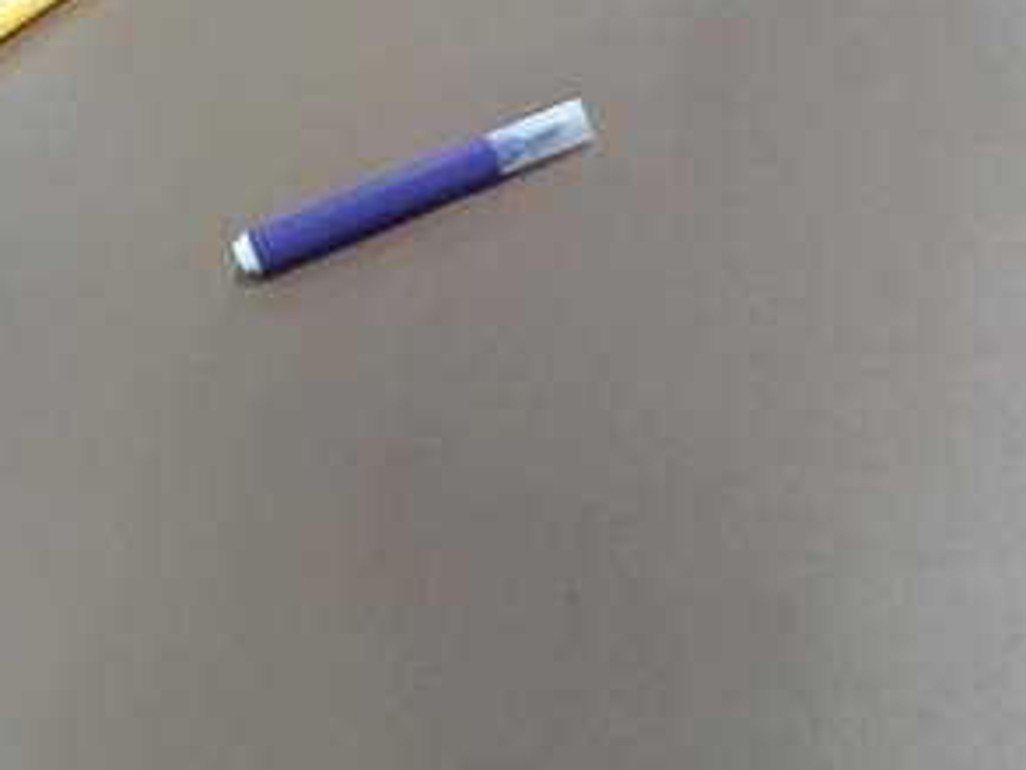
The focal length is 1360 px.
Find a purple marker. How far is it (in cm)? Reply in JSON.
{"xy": [334, 222], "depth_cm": 46.9}
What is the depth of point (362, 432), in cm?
42.0
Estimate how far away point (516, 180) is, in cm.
47.9
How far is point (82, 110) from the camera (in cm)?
56.0
